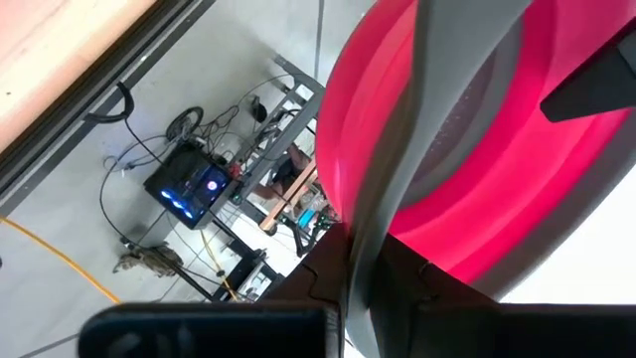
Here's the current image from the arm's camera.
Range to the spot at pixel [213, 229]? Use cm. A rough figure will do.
Roughly 311 centimetres.
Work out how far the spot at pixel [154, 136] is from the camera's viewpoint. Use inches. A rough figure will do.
Roughly 81 inches.
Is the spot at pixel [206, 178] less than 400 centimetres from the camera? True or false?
True.
